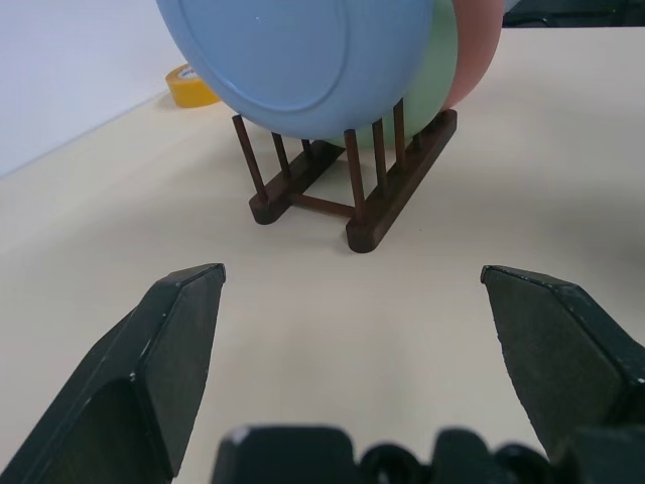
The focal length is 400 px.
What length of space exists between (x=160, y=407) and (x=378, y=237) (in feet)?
0.769

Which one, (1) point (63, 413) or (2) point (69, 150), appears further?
(2) point (69, 150)

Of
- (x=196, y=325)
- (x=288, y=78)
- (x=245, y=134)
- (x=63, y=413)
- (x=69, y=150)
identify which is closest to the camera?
(x=63, y=413)

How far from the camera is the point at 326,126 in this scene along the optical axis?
0.245 meters

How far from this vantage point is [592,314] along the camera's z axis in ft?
0.227

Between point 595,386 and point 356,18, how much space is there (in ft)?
0.592

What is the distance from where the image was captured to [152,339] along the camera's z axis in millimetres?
63

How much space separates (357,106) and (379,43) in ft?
0.127

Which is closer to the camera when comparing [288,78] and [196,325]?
[196,325]

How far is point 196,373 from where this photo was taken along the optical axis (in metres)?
0.079

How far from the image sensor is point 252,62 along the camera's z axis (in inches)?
9.11

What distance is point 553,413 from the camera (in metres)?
0.074

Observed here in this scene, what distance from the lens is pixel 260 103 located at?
248 millimetres

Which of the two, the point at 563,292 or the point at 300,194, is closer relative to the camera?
the point at 563,292

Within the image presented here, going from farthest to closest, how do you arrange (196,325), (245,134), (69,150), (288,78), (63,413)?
(69,150) > (245,134) > (288,78) > (196,325) > (63,413)

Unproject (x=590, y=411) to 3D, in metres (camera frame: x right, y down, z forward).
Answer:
(0.044, 0.028, 0.065)

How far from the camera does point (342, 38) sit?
0.642 ft

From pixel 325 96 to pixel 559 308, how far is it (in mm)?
183

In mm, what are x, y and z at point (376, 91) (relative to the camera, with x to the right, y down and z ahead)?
(29, -83, 217)

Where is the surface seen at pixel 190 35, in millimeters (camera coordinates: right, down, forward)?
(-79, -125, 237)

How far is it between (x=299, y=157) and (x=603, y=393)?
13.26 inches

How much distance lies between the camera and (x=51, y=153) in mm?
536

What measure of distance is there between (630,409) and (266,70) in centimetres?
22.7
